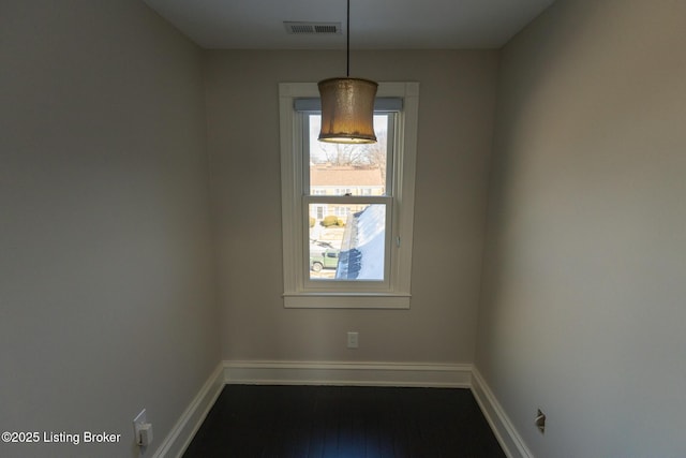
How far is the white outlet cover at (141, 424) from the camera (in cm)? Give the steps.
Opposite edges: (139, 411), (143, 444)
True size ≈ 15.0 cm
Size in pixels = √((143 − 139)² + (444 − 411)²) = 33 px
Focal length ≈ 330 px
Depth = focal length × true size / size in pixels = 330 × 15.0 / 33 = 150.0 cm
